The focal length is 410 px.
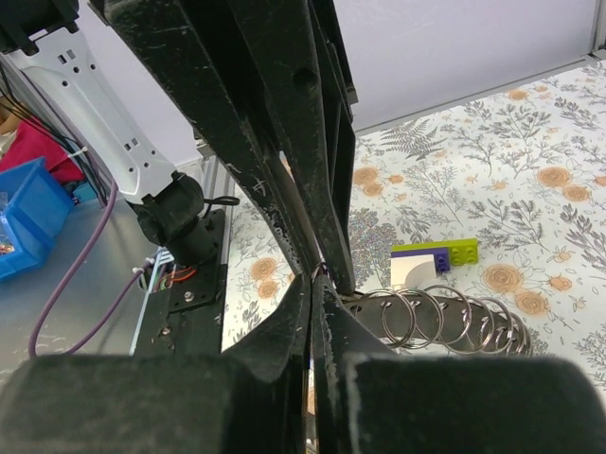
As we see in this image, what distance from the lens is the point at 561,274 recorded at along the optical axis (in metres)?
0.422

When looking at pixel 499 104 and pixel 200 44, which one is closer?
pixel 200 44

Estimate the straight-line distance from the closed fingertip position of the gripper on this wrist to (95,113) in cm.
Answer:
39.4

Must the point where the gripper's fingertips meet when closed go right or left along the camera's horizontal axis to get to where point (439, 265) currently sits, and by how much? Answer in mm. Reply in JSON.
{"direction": "right", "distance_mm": 154}

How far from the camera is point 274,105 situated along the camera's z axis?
134 millimetres

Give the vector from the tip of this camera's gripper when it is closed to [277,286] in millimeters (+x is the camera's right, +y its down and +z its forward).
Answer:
(-36, 58, 391)

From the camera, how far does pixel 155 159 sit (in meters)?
0.505

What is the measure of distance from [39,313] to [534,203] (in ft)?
2.461

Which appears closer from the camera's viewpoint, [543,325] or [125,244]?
[543,325]

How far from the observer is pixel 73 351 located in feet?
1.855

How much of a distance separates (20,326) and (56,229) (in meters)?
0.227

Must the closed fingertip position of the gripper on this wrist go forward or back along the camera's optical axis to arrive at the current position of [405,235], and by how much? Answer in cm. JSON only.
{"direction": "forward", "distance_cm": 38.4}

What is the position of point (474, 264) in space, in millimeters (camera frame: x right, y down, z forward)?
(199, 43, 466)

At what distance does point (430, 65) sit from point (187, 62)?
747 mm

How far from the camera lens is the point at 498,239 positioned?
480mm

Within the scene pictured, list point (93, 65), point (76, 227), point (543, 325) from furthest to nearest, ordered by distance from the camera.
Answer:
point (76, 227) > point (93, 65) > point (543, 325)

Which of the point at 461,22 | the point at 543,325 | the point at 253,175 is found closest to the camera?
the point at 253,175

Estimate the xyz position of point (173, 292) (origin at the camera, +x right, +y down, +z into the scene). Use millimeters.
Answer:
(-184, 94, 587)

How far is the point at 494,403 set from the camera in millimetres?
31

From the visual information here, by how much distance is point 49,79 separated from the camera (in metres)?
0.407

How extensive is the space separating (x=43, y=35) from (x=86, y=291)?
0.405 metres

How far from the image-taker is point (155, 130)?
2.707 ft

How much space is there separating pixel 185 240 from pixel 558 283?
46.2 cm

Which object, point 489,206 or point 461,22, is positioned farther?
point 461,22

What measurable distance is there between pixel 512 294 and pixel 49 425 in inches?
18.27

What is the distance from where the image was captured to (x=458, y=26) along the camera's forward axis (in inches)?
28.59

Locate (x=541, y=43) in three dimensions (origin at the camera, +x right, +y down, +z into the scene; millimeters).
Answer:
(448, -345, 754)
